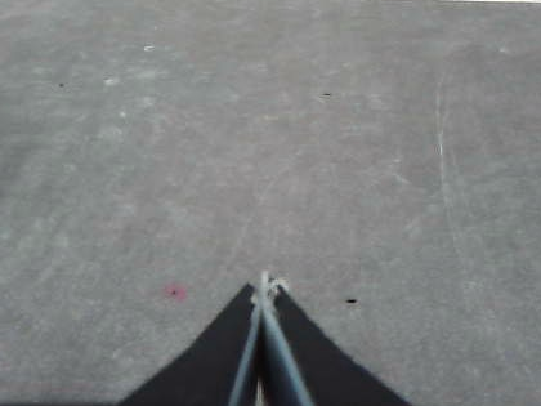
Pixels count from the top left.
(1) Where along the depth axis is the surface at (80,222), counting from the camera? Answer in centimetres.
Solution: 33.7
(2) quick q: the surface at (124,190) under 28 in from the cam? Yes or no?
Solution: Yes.
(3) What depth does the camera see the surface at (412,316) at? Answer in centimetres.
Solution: 28.6
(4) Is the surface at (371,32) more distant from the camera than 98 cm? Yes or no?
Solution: No.
